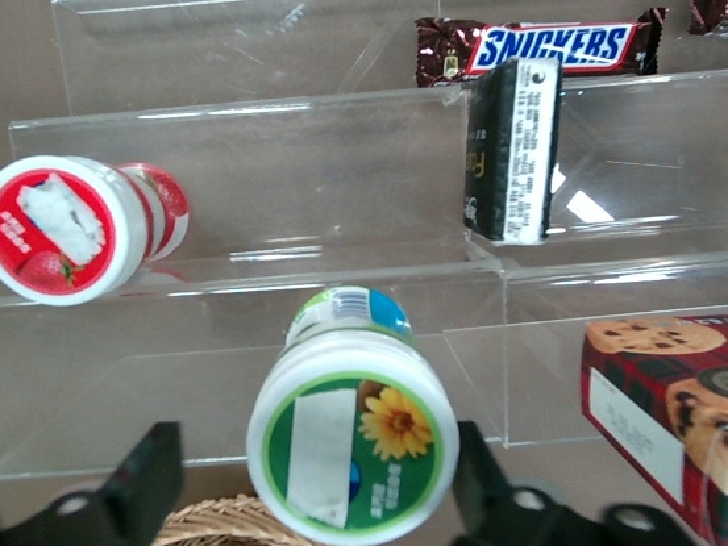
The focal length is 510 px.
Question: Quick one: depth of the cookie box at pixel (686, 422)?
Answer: roughly 0.146 m

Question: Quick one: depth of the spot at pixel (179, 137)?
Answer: roughly 0.328 m

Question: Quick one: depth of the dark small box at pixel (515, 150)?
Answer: roughly 0.204 m

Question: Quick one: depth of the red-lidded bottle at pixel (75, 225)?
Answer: roughly 0.176 m

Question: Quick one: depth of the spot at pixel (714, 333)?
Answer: roughly 0.189 m

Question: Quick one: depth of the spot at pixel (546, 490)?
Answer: roughly 0.391 m

